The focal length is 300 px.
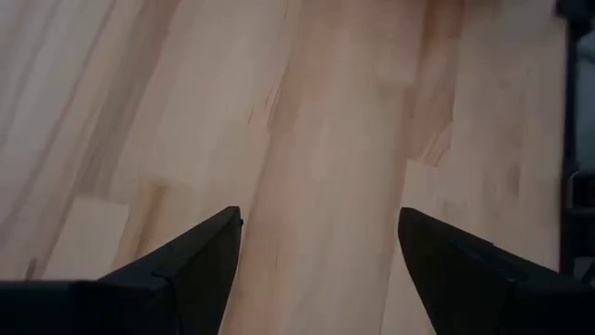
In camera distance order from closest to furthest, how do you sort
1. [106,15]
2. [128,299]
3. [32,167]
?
[128,299]
[32,167]
[106,15]

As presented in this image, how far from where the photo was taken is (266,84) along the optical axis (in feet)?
0.929

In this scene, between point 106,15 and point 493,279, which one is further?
point 106,15

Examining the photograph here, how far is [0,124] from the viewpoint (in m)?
0.230

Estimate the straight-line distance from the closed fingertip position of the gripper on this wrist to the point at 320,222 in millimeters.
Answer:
166

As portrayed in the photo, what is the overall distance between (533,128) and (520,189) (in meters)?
0.077

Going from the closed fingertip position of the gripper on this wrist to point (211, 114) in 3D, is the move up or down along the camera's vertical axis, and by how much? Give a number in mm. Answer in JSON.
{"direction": "up", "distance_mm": 68}

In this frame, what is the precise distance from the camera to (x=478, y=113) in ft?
1.090

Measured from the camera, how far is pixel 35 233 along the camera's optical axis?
0.223 metres

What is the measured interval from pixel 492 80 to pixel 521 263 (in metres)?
0.350

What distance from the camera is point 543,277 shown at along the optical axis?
0.199ft

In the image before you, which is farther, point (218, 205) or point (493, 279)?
point (218, 205)

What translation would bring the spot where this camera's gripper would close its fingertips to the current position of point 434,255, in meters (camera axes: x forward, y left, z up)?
(-0.025, -0.028, -0.005)

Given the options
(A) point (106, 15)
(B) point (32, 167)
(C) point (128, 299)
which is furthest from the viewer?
(A) point (106, 15)

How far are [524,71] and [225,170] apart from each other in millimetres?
368

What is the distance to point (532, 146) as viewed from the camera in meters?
0.342

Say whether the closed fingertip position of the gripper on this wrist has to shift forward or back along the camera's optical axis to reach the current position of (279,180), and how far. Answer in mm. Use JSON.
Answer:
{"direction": "forward", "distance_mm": 161}

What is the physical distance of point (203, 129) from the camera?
0.263 meters

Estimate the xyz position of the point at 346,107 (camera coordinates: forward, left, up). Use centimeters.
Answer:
(29.8, -4.6, 6.2)

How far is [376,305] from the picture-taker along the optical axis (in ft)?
0.890

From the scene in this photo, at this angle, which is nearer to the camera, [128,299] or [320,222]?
[128,299]

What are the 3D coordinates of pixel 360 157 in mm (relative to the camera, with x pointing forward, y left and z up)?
(292, -58, 12)

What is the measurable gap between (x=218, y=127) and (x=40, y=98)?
14.1 centimetres

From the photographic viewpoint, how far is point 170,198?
248 mm

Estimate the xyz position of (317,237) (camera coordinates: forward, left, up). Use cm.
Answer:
(27.0, -1.6, -6.0)

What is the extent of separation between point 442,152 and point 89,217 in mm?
328

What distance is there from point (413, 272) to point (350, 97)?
0.229 m
